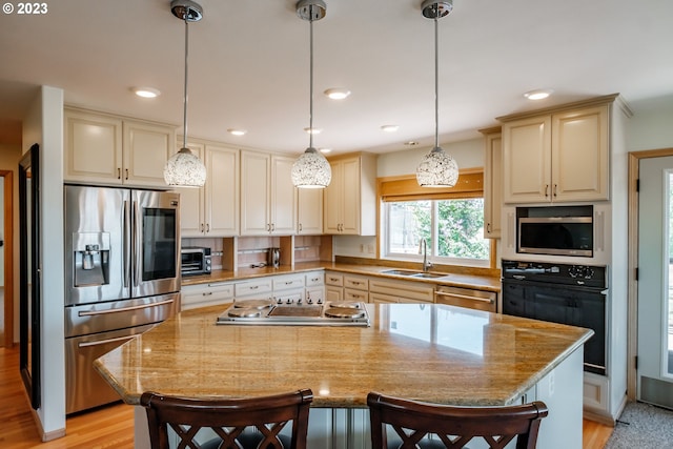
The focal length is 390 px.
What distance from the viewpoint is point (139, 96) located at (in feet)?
8.75

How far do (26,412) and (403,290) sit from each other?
130 inches

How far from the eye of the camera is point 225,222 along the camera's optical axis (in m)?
4.19

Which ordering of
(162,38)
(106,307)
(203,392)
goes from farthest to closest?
(106,307)
(162,38)
(203,392)

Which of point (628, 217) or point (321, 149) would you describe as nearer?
point (628, 217)

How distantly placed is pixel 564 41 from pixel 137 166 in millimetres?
3072

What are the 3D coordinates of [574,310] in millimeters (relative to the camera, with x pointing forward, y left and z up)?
(2838, -1743, -631)

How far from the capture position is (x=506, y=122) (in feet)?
10.4

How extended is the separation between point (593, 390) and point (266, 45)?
10.4 feet

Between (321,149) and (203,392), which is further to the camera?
(321,149)

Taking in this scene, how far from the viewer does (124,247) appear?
304 cm

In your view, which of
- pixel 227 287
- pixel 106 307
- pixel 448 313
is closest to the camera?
pixel 448 313

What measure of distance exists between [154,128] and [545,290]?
344 cm

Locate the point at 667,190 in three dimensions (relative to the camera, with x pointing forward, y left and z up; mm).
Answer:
(2945, -2512, 256)

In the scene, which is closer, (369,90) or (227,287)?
(369,90)

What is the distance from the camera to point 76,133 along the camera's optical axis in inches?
114

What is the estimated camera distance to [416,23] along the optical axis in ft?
5.63

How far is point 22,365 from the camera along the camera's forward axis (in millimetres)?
3324

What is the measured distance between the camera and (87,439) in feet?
8.54

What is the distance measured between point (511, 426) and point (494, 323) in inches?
46.6

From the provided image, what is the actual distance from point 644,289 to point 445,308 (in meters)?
1.81

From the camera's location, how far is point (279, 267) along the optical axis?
4812 millimetres

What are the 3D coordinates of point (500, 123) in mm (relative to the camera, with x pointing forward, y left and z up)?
(3354, -1414, 873)
